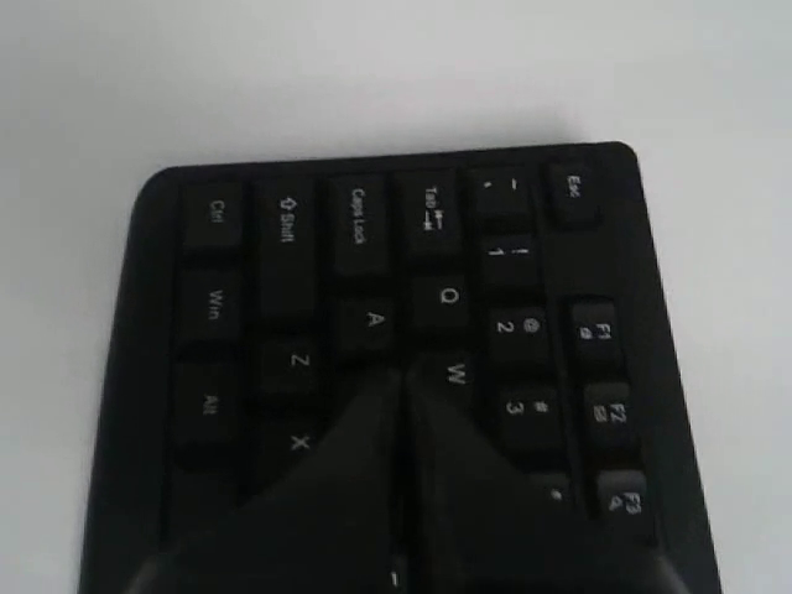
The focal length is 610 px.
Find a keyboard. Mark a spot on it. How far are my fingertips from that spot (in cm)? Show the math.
Where the fingertips would meet: at (403, 443), depth ≈ 12.0 cm
Keyboard: at (490, 275), depth ≈ 15.3 cm
Ahead = object depth − fingertip depth = 15.3 − 12.0 = 3.3 cm
Right of the fingertips ≈ 2.2 cm
Down from the fingertips ≈ -3.3 cm
Total distance = √(ahead² + right² + down²) = √(3.3² + 2.2² + (-3.3)²) = 5.2 cm
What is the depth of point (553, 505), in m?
0.069
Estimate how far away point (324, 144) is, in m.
0.183
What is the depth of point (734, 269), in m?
0.171
